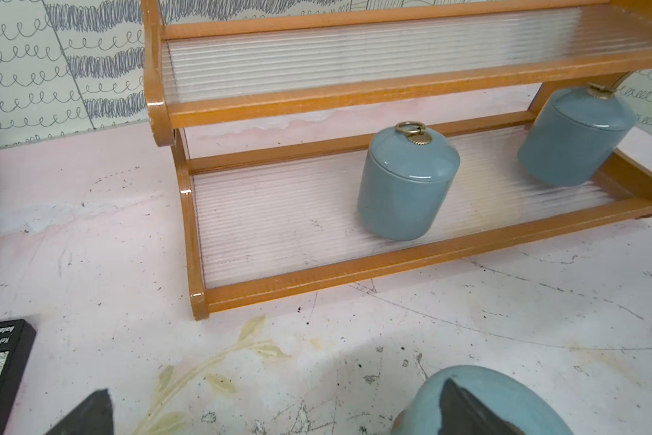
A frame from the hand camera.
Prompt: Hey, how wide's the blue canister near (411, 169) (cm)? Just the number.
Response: 7.1

